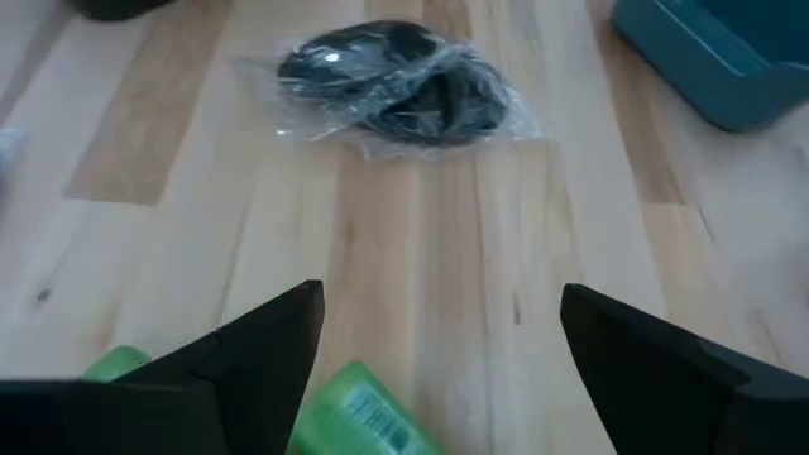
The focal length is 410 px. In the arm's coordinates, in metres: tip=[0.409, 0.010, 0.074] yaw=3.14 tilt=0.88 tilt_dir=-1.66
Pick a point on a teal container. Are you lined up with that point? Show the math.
Teal container: at (731, 33)
Where the gripper would land if lowered vertically: (405, 366)
Offset right in the image ≈ 0.253 m
Offset up in the image ≈ 0.253 m
Image right, in the arm's axes = (cos(yaw), sin(yaw)) = (cos(3.14), sin(3.14)) = (-1.000, 0.002)
Image up, in the arm's axes = (-sin(yaw), cos(yaw)) = (-0.002, -1.000)
Move = offset right × image right + offset up × image up = 0.253 × (-1.000, 0.002) + 0.253 × (-0.002, -1.000) = (-0.254, -0.252) m
New position = tip + move = (0.409, 0.010) + (-0.254, -0.252) = (0.155, -0.242) m
Distance to move = √((-0.254)² + (-0.252)²) = 0.358 m
Lined up (within 0.02 m)? 0.358 ≥ 0.02, so no
